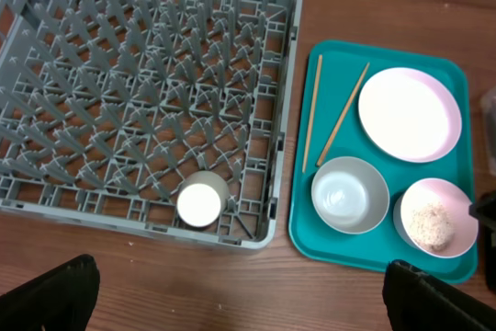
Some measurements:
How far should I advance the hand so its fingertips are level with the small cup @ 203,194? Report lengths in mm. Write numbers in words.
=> two hundred fifty-four millimetres
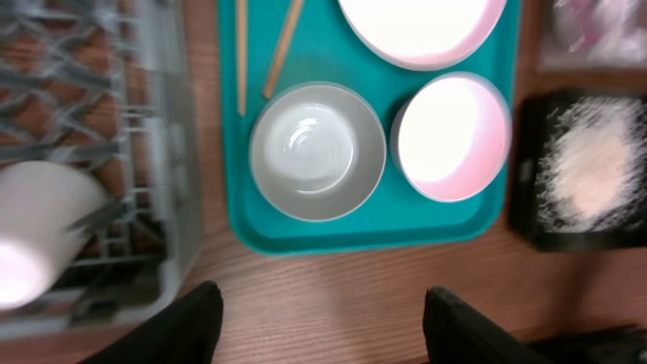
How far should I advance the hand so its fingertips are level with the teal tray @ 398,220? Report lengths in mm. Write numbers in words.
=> two hundred thirty-nine millimetres
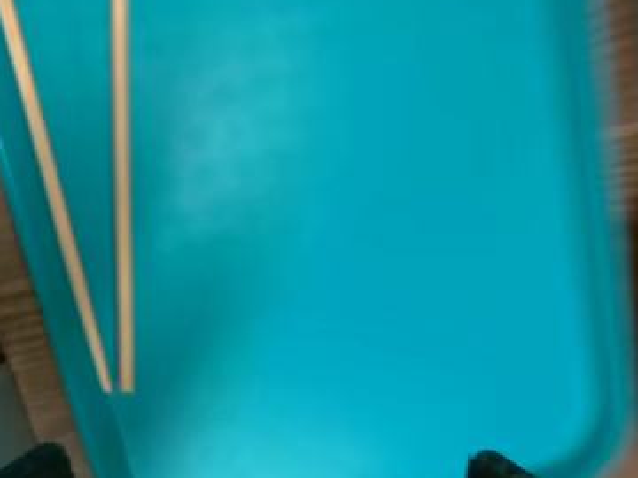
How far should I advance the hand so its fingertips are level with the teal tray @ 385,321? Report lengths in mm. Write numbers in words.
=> two hundred millimetres
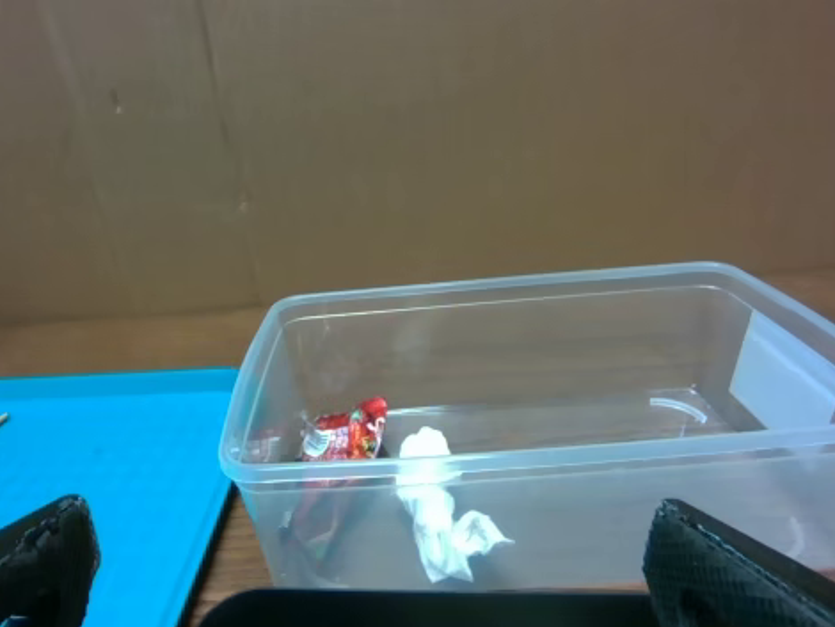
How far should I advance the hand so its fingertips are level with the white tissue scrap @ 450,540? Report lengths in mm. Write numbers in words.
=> one hundred thirty-eight millimetres
